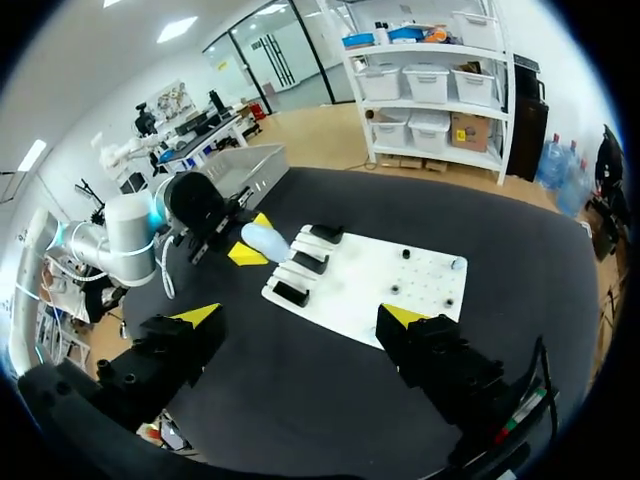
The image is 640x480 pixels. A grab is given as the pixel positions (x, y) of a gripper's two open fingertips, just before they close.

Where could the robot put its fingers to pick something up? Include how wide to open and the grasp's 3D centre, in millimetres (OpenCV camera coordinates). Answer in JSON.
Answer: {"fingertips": [[288, 309], [302, 286]], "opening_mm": 41, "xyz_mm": [-17, 97, 307]}

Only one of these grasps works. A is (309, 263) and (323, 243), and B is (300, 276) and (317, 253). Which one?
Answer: B

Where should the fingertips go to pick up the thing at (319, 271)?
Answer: [[307, 277], [320, 256]]

